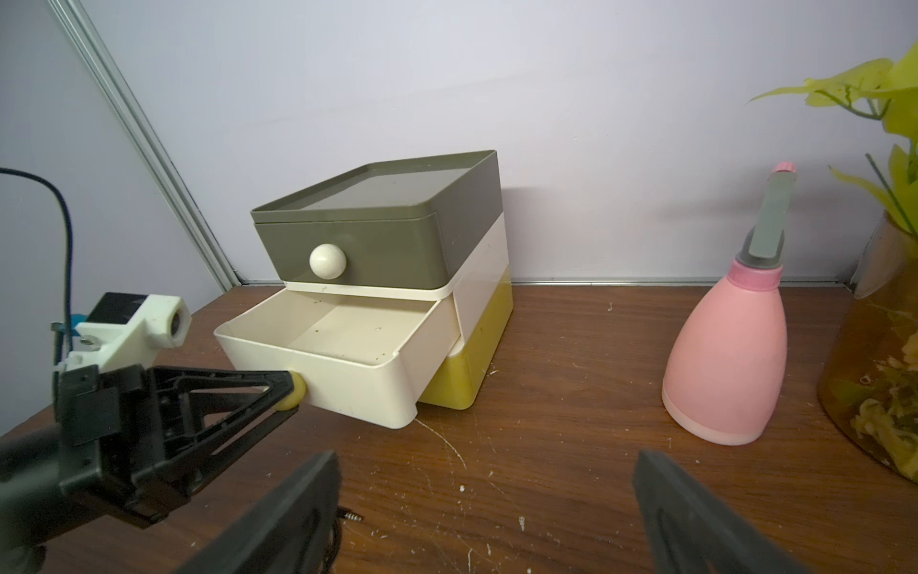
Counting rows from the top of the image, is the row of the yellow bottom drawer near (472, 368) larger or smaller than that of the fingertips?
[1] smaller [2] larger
1
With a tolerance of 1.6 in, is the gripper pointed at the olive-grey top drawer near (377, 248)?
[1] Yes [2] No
2
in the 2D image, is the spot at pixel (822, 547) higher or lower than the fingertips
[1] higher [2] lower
2
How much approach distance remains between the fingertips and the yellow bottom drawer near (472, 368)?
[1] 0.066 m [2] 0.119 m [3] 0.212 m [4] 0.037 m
3
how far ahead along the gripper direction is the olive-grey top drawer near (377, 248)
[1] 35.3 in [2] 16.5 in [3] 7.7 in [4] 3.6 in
3
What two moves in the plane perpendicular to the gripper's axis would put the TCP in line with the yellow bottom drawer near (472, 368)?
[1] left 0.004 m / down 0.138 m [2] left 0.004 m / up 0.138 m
1
